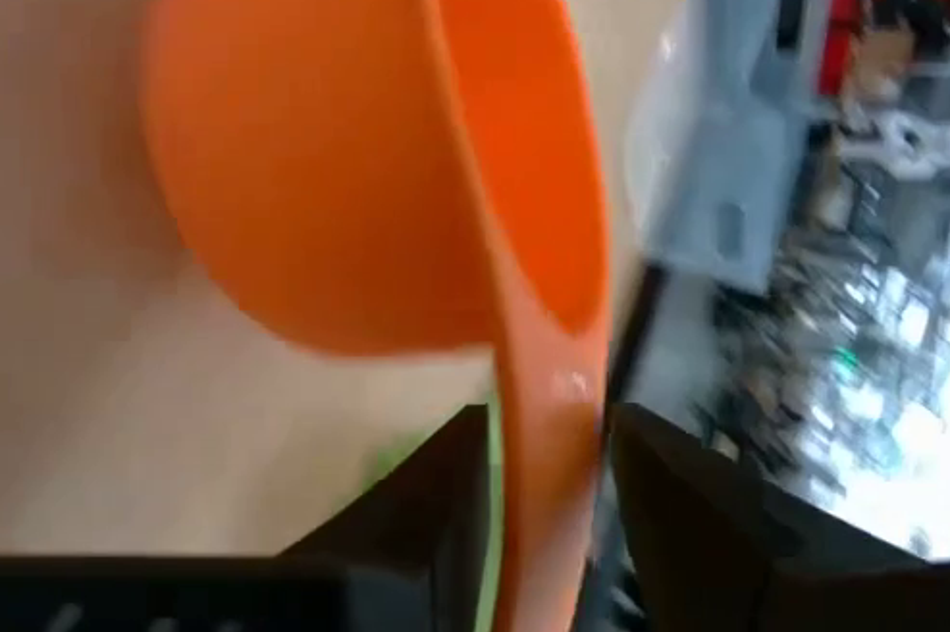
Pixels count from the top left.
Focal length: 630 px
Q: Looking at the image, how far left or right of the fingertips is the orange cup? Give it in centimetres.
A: left 2.5 centimeters
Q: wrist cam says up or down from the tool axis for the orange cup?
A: up
